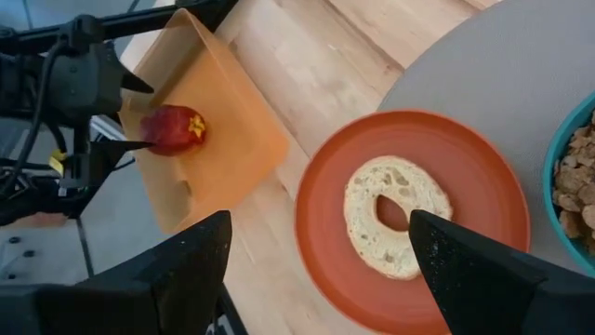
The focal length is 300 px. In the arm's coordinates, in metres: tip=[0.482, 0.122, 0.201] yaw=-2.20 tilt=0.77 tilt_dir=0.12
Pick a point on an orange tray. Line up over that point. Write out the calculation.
Orange tray: at (218, 121)
Spot straight below the gripper: (429, 221)
Gap right in the picture ~ -0.270 m
Gap up in the picture ~ 0.141 m
Picture right, in the arm's axes = (cos(yaw), sin(yaw)) = (cos(-2.20), sin(-2.20)) = (-0.589, -0.808)
Picture up, in the arm's axes = (-sin(yaw), cos(yaw)) = (0.808, -0.589)
Move = gap right * picture right + gap up * picture up = -0.270 * (-0.589, -0.808) + 0.141 * (0.808, -0.589) = (0.273, 0.135) m
Goal = tip + move = (0.482, 0.122) + (0.273, 0.135) = (0.755, 0.257) m
Length of the move = sqrt(0.273**2 + 0.135**2) = 0.305 m
Lined up already (within 0.02 m)? 0.305 >= 0.02, so no
